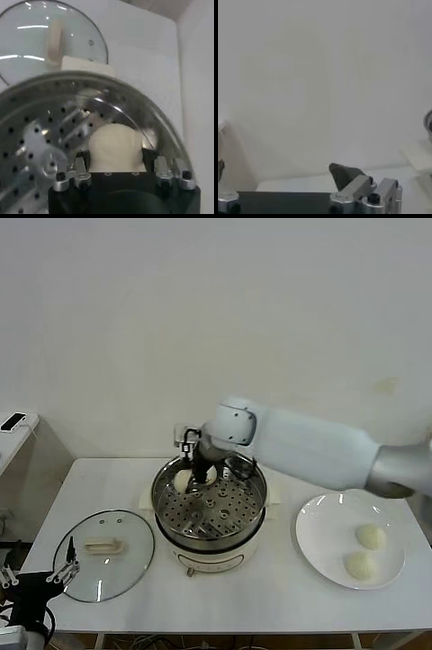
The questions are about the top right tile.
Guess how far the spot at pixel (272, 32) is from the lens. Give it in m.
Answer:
0.696 meters.
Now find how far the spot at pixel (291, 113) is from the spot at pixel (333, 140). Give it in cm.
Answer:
13.5 centimeters.
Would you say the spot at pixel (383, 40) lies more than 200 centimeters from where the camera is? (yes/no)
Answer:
No.
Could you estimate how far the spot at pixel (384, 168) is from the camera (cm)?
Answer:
75.3 centimeters.
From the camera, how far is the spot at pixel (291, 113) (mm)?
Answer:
744 millimeters.
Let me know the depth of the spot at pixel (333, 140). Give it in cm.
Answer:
75.8 centimeters.
